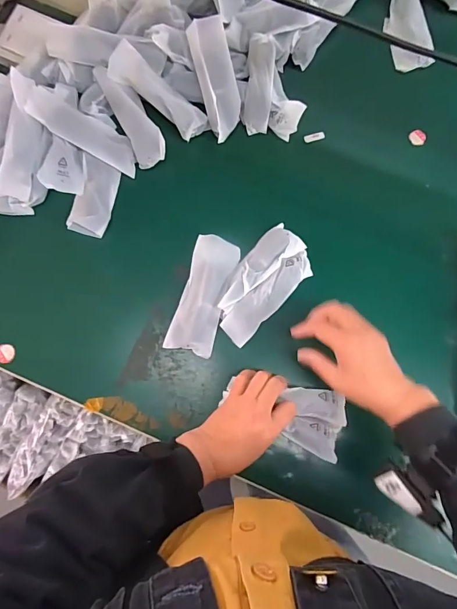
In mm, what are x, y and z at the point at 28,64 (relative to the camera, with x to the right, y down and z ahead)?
(-280, -336, 545)

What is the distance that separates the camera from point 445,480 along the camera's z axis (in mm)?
353

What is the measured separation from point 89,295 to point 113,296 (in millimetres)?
34

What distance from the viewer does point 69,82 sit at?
21.66 inches

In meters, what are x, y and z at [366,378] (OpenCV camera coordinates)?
(0.143, 0.077, 0.405)

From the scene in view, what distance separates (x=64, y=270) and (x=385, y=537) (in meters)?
0.552

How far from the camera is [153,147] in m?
0.534

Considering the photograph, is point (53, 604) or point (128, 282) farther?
point (128, 282)

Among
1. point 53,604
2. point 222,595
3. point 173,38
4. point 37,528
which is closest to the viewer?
point 222,595

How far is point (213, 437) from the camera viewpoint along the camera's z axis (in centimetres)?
41.7

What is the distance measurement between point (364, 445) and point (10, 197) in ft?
1.841

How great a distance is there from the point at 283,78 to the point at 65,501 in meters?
0.606

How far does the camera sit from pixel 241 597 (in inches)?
7.54

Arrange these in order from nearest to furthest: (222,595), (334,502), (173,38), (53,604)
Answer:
(222,595) → (53,604) → (334,502) → (173,38)

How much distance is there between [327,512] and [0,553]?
35.8 centimetres

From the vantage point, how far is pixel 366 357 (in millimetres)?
411

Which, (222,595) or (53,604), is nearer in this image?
(222,595)

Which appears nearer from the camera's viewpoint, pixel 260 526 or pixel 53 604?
pixel 53 604

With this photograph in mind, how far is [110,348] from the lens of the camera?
0.598 meters

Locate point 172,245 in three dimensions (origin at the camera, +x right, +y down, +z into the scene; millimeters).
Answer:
(-90, -95, 625)

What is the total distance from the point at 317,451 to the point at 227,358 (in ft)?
0.508

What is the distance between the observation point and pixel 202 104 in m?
0.556

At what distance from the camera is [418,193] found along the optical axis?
585 mm
